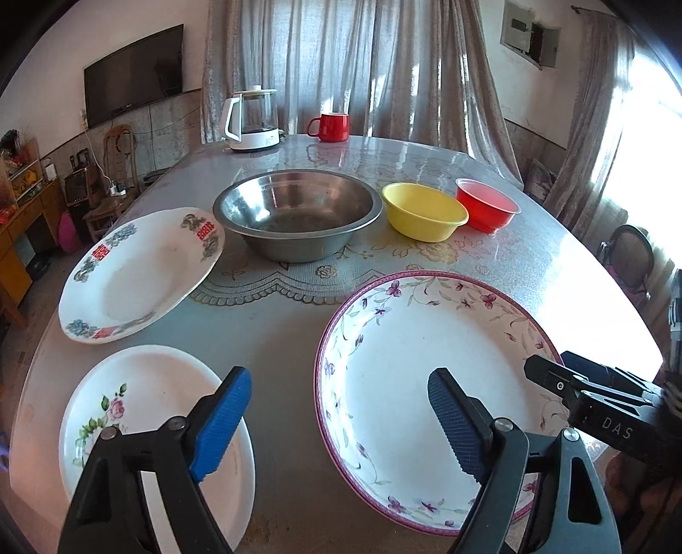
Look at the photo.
The spot at 512,356: less than 4.5 inches from camera? (yes/no) No
In this picture, how far from the camera is the spot at 390,81? Use inches. Digits only. 51.9
depth from camera for the spot at 532,197
Use inches. Digits only. 75.6
